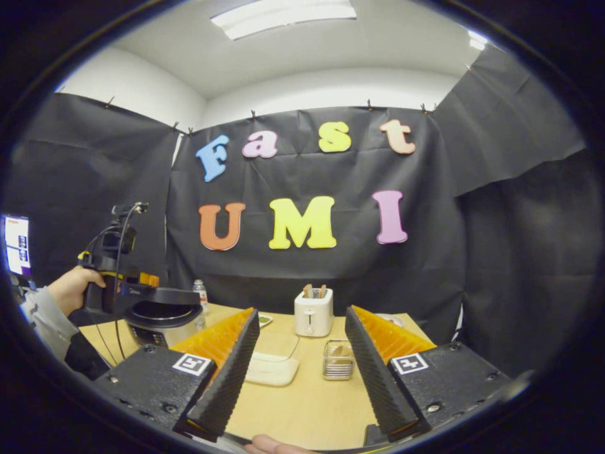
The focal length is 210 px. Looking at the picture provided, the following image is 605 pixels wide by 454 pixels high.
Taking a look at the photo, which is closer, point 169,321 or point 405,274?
point 169,321

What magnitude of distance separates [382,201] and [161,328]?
105.2 cm

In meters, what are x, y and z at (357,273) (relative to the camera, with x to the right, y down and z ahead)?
(0.269, 0.254, 0.937)

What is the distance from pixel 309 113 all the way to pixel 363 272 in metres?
1.117

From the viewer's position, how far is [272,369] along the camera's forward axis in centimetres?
36.3

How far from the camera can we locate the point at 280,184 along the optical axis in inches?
42.71

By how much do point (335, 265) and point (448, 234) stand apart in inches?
24.61

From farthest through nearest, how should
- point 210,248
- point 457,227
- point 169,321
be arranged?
point 210,248
point 457,227
point 169,321

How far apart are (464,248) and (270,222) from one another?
1.052 m

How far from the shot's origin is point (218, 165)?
3.763ft

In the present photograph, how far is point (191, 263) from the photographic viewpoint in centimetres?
105.8

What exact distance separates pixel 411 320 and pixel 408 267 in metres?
0.339

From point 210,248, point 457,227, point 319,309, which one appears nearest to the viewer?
point 319,309

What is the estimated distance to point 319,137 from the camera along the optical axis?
1081 millimetres

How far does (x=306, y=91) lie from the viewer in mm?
1516

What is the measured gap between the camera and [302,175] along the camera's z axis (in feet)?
3.524

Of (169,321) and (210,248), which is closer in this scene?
(169,321)

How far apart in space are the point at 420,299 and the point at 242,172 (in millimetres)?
1263

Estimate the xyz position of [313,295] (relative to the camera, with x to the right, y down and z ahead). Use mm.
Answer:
(40, 279, 692)

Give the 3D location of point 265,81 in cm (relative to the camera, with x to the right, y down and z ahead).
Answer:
(-40.7, -188.3, 169.4)

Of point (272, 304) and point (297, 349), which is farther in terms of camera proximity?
point (272, 304)

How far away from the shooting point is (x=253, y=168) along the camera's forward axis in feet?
3.668

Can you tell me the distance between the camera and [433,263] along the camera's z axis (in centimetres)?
85.9
